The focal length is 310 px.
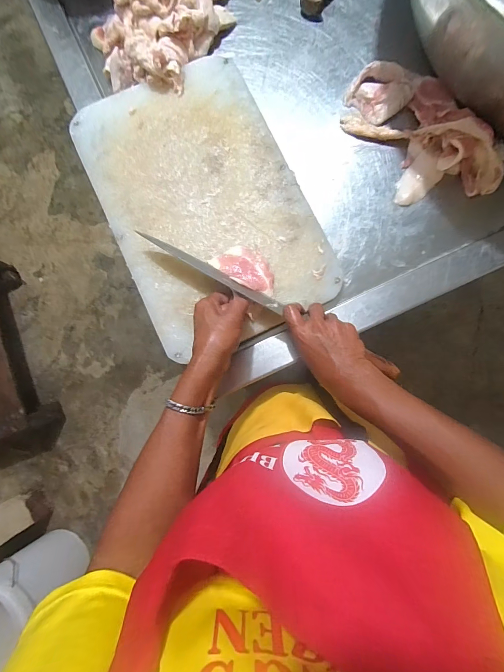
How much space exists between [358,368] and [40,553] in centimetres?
128.2

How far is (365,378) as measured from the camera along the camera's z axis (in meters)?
0.376

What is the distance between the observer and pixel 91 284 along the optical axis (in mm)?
1381

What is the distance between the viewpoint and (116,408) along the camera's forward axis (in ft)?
4.308

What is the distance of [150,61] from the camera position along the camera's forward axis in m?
0.497

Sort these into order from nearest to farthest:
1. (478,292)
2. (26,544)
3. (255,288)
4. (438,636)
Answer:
(438,636), (255,288), (26,544), (478,292)

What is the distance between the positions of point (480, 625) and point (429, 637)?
1.09 inches

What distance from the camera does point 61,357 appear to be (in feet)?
4.406

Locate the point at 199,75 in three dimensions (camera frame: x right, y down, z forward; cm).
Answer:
(-8.7, -43.1, 52.2)

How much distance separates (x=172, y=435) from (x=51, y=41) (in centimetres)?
71.4

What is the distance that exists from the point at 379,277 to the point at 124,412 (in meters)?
1.181

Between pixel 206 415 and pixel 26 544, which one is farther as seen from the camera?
pixel 26 544

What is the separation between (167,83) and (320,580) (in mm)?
668

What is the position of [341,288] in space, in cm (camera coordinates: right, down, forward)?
(13.8, -7.4, 48.4)

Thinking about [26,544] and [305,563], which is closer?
[305,563]

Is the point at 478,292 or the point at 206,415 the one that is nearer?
the point at 206,415

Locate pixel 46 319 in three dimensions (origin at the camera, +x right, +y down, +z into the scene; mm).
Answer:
(-895, -74, 1374)

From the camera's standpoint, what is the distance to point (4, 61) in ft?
4.818

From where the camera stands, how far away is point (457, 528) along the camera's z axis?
222mm

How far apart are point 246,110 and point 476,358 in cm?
124.1

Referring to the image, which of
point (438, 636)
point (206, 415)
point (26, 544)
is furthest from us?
point (26, 544)

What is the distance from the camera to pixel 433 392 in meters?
1.248

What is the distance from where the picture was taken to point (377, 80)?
0.524m
